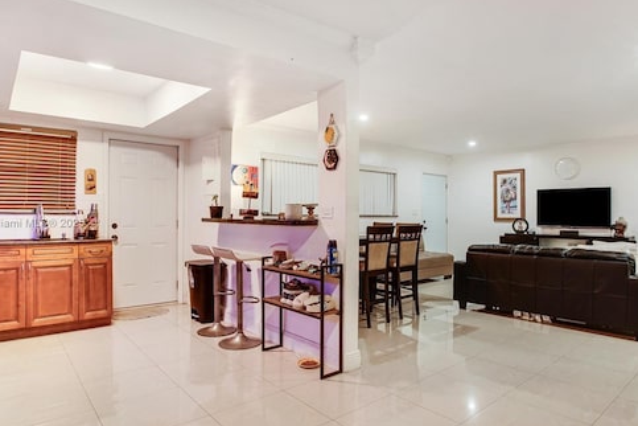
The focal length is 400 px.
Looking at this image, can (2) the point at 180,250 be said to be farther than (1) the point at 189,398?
Yes

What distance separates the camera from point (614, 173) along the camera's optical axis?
6591 millimetres

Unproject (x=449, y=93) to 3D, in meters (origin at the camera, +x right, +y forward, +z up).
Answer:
(1.45, 4.38, 1.31)

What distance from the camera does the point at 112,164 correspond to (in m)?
5.02

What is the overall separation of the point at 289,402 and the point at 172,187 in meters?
3.77

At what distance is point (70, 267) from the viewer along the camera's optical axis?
4.16 m

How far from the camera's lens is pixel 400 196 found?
306 inches

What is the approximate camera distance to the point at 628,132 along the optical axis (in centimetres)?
613

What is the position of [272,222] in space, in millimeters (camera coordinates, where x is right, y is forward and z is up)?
(-376, 3344, -87)

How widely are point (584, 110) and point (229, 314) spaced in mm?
4991

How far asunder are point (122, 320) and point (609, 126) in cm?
702

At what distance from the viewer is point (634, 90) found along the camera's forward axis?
13.4ft

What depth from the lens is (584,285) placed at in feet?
12.5

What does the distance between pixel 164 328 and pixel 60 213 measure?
1792mm

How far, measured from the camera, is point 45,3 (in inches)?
80.9

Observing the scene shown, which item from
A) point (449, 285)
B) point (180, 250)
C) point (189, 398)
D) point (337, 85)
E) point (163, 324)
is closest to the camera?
point (189, 398)

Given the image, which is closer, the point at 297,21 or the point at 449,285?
the point at 297,21

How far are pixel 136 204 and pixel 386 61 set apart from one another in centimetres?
354

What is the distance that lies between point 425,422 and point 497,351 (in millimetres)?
1478

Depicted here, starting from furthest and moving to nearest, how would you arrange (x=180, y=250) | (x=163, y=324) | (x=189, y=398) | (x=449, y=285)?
1. (x=449, y=285)
2. (x=180, y=250)
3. (x=163, y=324)
4. (x=189, y=398)

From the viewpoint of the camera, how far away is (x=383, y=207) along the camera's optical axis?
7.50 meters

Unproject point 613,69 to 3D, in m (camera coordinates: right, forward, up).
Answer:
(2.67, 3.54, 1.29)
